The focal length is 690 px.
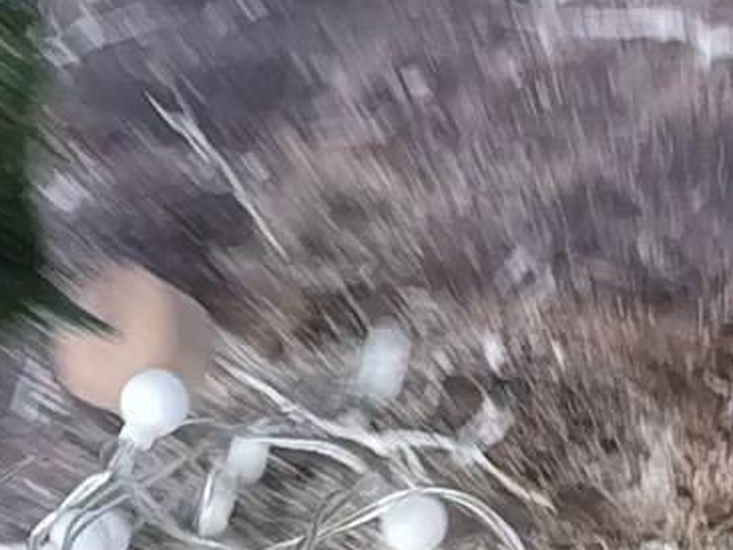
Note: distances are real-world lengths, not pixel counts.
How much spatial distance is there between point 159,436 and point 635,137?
0.994 feet

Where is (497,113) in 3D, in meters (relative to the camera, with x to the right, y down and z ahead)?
(0.072, -0.088, 0.366)

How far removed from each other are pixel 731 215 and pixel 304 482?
0.809 ft

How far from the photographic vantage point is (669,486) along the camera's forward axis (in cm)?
27.3

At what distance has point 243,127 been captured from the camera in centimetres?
42.5

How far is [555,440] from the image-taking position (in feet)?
0.978

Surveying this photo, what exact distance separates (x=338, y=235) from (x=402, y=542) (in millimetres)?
165

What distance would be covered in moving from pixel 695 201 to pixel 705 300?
0.163 ft

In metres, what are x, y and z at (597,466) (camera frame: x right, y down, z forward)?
(0.103, 0.085, 0.287)

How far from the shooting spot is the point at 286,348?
36.1 centimetres

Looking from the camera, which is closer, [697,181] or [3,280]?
[3,280]

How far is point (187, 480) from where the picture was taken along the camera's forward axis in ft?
1.162

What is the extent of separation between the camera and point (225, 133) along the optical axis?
0.430 metres

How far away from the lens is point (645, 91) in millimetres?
339

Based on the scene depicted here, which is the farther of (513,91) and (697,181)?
(513,91)

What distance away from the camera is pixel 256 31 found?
453 mm

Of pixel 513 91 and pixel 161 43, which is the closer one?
pixel 513 91

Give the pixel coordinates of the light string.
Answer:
[272,490]
